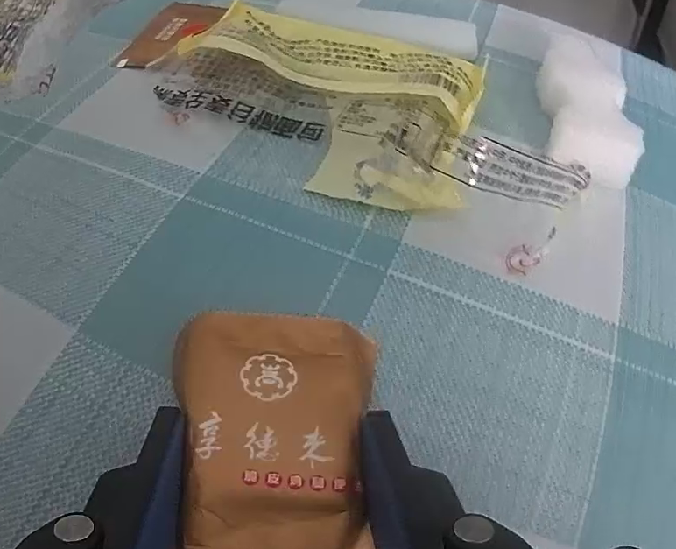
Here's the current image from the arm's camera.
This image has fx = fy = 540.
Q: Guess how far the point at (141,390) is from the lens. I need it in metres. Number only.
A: 0.133
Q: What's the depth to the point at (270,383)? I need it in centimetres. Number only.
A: 11.7
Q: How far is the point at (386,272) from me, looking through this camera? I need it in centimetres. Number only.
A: 16.0
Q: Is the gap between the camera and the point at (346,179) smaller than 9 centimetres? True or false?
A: false
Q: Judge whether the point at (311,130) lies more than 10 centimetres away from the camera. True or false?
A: true
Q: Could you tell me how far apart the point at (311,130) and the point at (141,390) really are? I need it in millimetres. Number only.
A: 113
